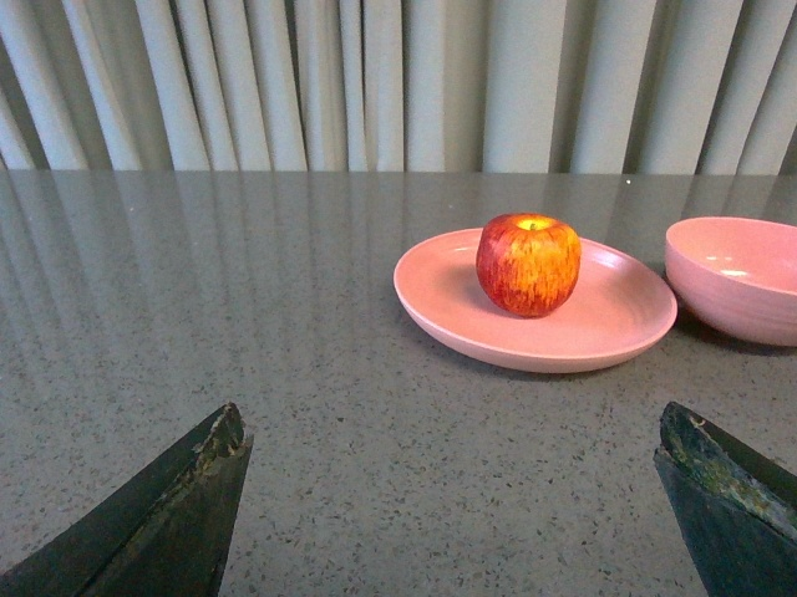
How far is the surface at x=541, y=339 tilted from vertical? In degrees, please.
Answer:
88
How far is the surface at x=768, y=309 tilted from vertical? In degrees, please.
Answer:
21
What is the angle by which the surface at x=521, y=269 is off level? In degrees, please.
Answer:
81
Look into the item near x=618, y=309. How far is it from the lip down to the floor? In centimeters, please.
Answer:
2.4
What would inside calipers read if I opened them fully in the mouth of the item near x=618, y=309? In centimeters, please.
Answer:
18.0
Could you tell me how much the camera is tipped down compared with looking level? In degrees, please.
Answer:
28
